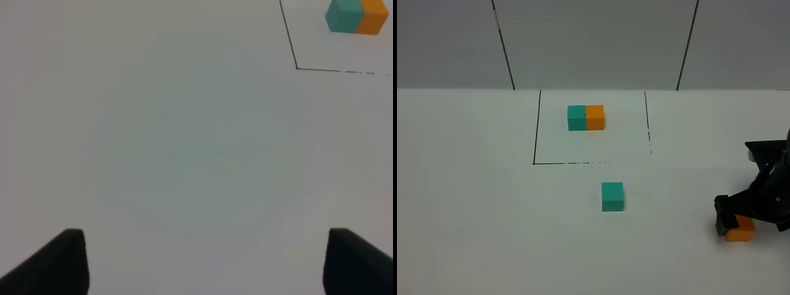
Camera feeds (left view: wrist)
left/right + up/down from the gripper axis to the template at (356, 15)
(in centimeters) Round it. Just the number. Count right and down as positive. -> (20, -7)
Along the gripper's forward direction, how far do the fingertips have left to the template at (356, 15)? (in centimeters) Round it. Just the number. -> 32
